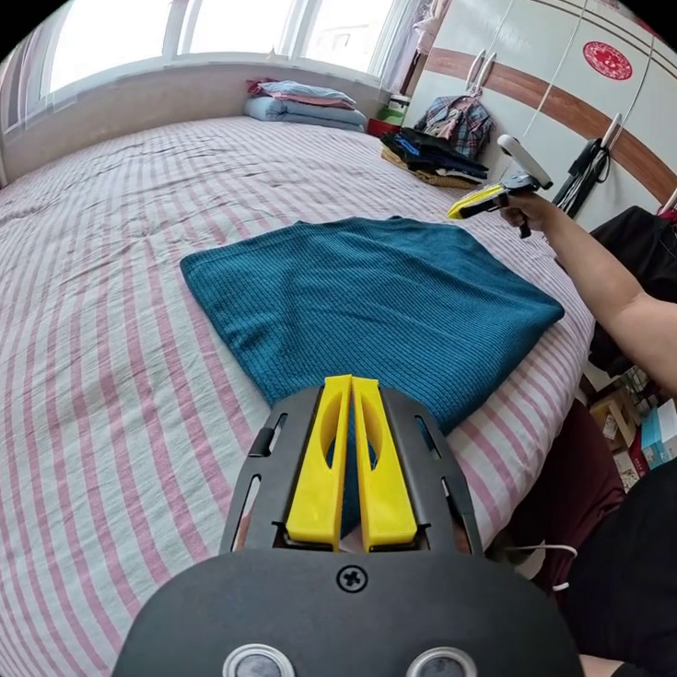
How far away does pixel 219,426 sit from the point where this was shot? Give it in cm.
Estimated at 20.7 cm.

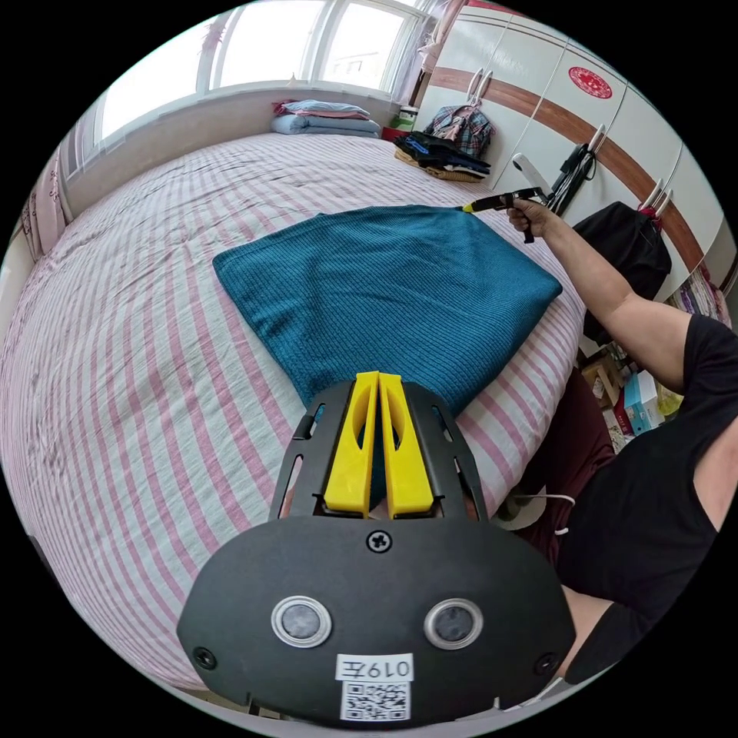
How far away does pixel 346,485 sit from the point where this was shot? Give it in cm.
Estimated at 6.7 cm.

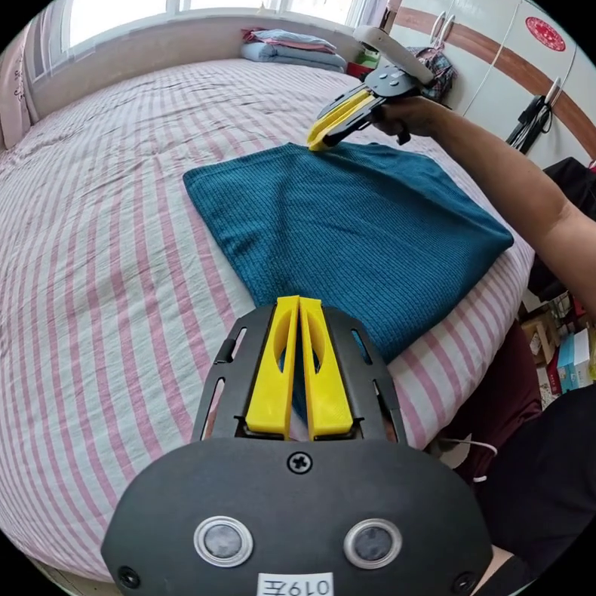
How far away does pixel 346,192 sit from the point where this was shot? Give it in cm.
Estimated at 29.6 cm.

